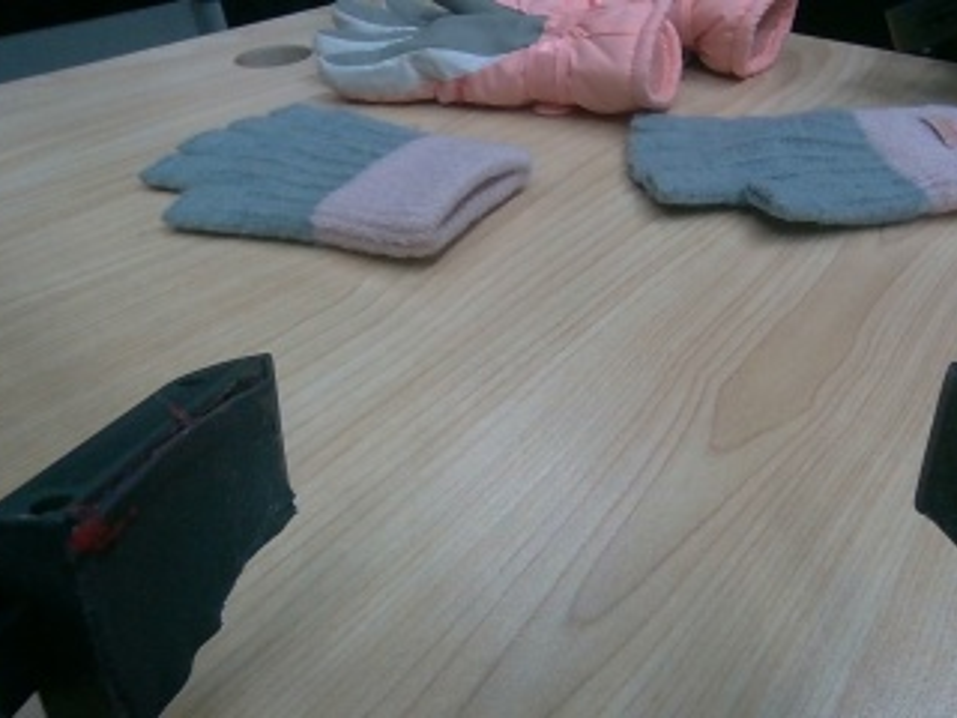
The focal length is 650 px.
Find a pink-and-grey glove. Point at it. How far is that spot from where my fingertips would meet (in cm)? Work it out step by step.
Where the fingertips would meet: at (596, 402), depth ≈ 11.4 cm
Pink-and-grey glove: at (408, 52), depth ≈ 33.6 cm
Forward = object depth − fingertip depth = 33.6 − 11.4 = 22.2 cm
Right of the fingertips ≈ -7.9 cm
Down from the fingertips ≈ -16.7 cm
Distance = √(forward² + right² + down²) = √(22.2² + (-7.9)² + (-16.7)²) = 28.9 cm
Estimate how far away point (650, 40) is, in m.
0.305
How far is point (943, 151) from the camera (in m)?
0.260
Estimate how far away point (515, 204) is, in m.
0.264
